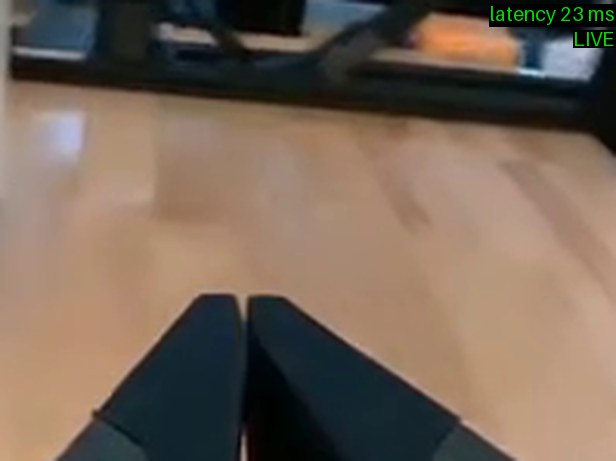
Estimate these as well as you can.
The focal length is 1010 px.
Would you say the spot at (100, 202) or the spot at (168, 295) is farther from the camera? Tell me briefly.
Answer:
Farther: the spot at (100, 202)
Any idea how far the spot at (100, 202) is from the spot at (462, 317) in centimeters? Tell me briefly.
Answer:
19.5 cm or so.
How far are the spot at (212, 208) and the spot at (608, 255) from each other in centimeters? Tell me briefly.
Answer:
Looks like 22.2 cm.
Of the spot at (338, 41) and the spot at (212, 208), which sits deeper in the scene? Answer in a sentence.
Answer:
That would be the spot at (338, 41).
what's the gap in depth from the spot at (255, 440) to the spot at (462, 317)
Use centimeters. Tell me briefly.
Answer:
Around 41.0 cm deeper.
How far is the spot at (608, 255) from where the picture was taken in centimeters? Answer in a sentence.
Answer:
The spot at (608, 255) sits about 59.6 cm away.
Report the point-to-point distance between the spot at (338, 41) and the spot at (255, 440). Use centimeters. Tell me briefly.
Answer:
About 65.1 cm.
